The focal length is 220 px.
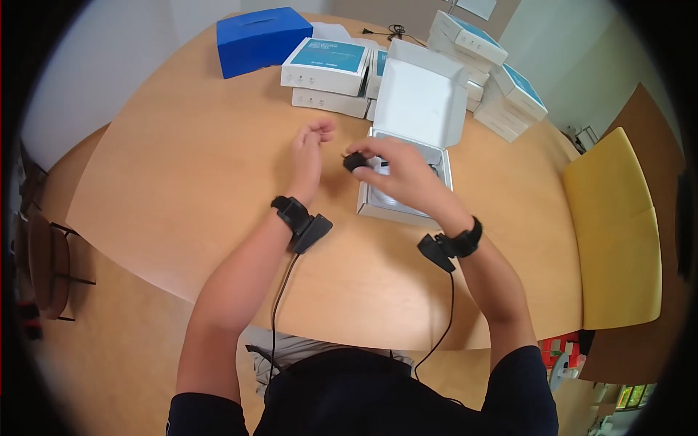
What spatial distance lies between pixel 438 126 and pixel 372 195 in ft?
0.751

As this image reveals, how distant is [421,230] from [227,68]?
0.634 meters

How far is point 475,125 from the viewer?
0.590 meters

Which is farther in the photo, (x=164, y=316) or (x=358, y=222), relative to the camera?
(x=164, y=316)

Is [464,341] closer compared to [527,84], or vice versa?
[464,341]

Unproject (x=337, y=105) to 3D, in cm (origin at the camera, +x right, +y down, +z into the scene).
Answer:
(-3.1, -27.3, 45.2)

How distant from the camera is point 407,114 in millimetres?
410

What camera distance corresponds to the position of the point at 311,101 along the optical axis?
1.460ft

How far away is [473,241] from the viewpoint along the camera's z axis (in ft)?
0.913

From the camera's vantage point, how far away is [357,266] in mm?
375

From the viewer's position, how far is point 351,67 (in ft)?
1.273

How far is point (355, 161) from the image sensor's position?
0.337m

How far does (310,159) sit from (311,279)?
0.194 m

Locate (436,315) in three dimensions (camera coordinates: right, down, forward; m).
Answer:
(0.160, 0.167, 0.376)

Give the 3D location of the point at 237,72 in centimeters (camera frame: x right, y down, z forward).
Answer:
(-30.6, -41.7, 44.0)

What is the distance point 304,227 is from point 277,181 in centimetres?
12.4

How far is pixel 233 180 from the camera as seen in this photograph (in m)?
0.386

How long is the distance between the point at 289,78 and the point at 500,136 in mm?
686

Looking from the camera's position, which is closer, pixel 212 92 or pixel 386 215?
pixel 386 215

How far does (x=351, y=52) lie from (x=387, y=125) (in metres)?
0.216

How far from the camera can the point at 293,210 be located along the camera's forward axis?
0.322m
